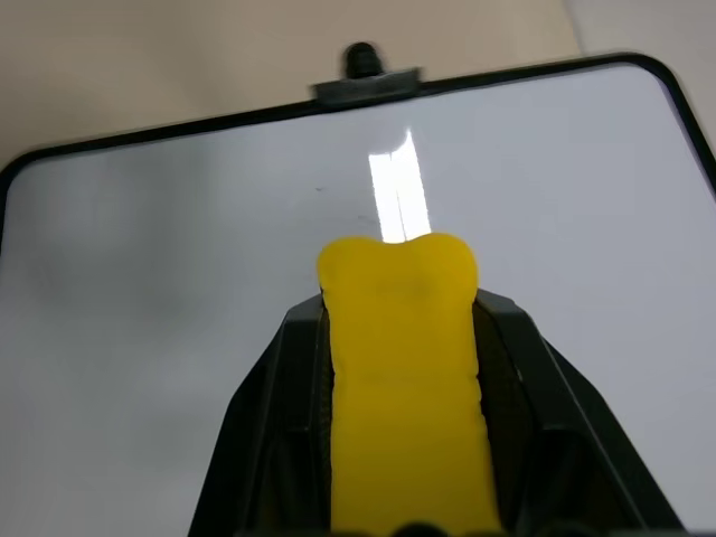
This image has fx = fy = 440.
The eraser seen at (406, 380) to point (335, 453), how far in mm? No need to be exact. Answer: 17 mm or so.
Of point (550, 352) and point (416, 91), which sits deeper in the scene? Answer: Point (416, 91) lies farther out.
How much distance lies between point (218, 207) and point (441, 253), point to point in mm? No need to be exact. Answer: I get 67 mm.
